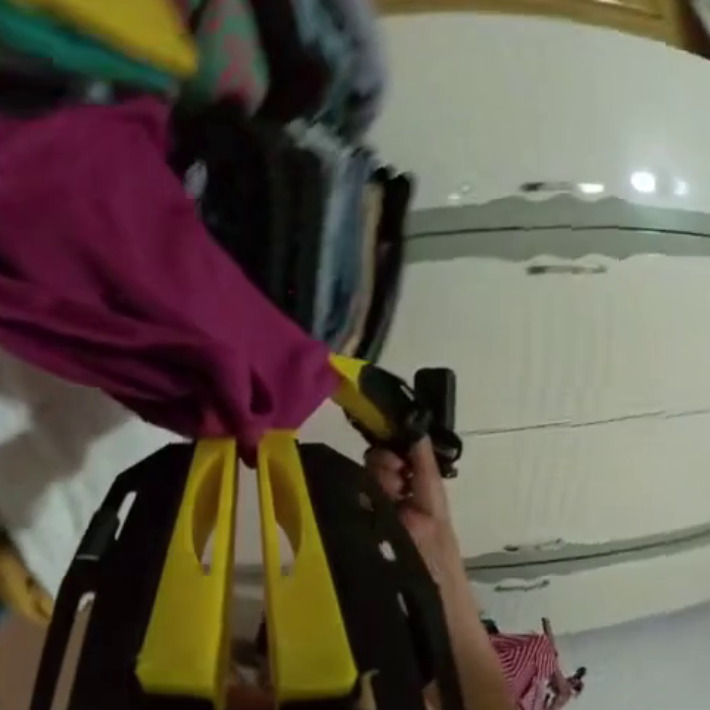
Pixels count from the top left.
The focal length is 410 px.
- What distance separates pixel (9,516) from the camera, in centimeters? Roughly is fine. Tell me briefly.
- In this image, the depth of pixel (9,516) is roughly 37 cm.
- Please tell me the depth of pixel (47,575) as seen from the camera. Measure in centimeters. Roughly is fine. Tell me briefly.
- Pixel (47,575) has a depth from the camera of 40 cm.
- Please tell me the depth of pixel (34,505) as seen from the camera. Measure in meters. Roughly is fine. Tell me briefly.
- The estimated depth of pixel (34,505) from the camera is 0.41 m.
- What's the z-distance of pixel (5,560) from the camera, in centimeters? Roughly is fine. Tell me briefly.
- Pixel (5,560) appears at a camera distance of 37 cm.
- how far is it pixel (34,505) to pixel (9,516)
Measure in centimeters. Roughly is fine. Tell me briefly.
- In the real scene, pixel (34,505) and pixel (9,516) are separated by 4 cm, point to point.
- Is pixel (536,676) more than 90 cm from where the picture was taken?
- Yes.
